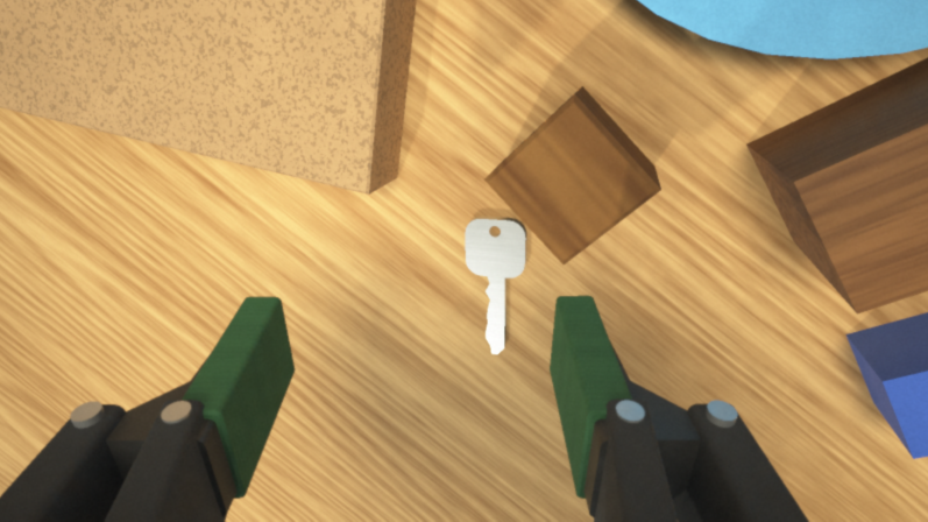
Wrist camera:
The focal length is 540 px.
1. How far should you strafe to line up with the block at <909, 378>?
12.7 cm to the right
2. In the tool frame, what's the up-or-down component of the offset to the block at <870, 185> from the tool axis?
3.8 cm up
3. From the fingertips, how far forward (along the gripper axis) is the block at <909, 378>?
approx. 0.6 cm
